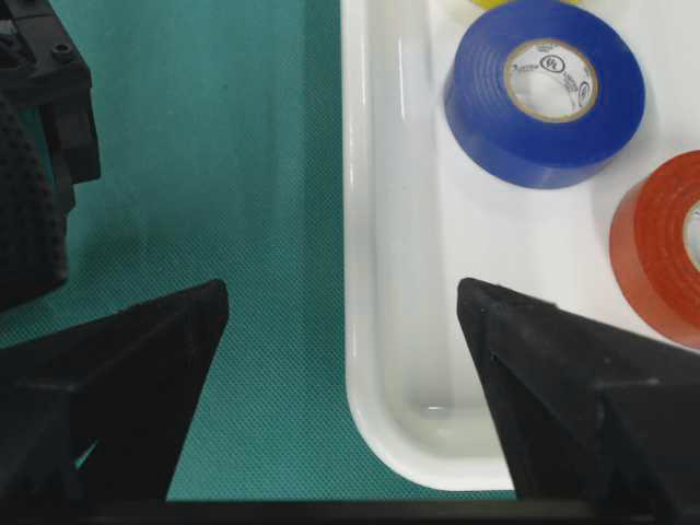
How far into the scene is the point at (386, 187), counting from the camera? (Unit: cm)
Roughly 26.9 cm
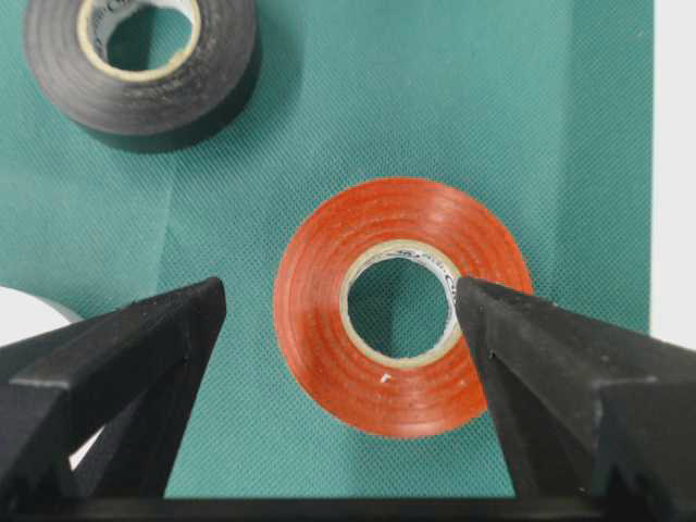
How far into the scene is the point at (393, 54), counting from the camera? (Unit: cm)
Roughly 22.8 cm
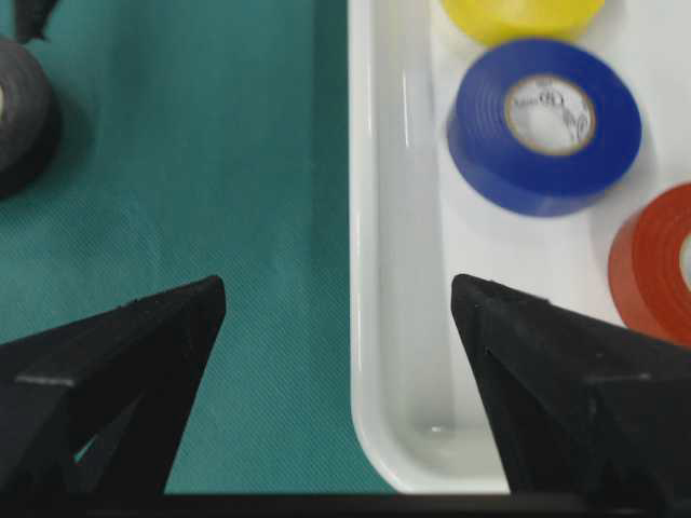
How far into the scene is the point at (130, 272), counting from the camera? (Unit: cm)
Roughly 26.1 cm
